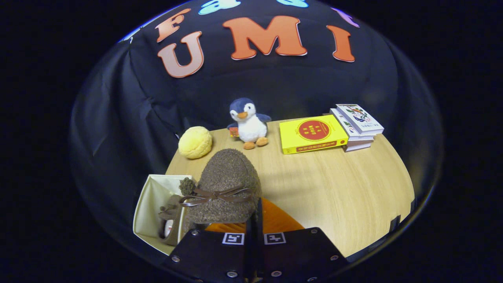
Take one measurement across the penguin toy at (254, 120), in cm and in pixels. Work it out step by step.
Physical size ≈ 13.4 cm
Opposite edges: (237, 127), (267, 115)
Apparent size = sqrt((267 - 237)^2 + (127 - 115)^2) = 32 px
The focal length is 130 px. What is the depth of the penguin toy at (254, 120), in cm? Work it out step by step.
Depth = focal length * physical size / apparent size = 130 * 13.4 / 32 = 54.4 cm
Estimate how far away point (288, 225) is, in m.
0.08
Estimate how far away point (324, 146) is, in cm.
44.6
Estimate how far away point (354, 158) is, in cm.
40.4
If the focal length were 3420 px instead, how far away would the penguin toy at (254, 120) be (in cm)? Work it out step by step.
Depth = focal length * physical size / apparent size = 3420 * 13.4 / 32 = 1432.1 cm
